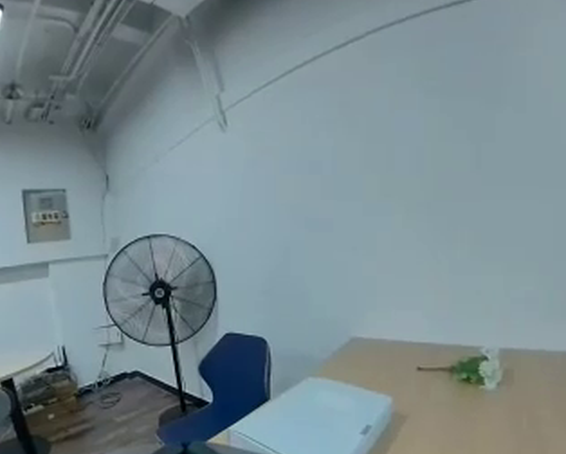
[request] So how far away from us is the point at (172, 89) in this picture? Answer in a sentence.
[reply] The image puts the point at (172, 89) at a depth of 2.60 m.
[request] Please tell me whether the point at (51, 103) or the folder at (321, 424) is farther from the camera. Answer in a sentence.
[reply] From the camera's viewpoint, the farther of the point at (51, 103) and the folder at (321, 424) is the point at (51, 103).
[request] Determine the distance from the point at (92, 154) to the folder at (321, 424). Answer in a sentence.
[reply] The folder at (321, 424) lies at a distance from the point at (92, 154) of about 4.26 m.
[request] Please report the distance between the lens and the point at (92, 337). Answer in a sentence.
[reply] Along the camera's viewing axis, the point at (92, 337) is 2.81 m out.
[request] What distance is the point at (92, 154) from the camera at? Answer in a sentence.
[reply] The distance from the camera to the point at (92, 154) is 3.40 m.
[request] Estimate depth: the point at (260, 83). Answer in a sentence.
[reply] The range from the camera to the point at (260, 83) is 2.06 m.
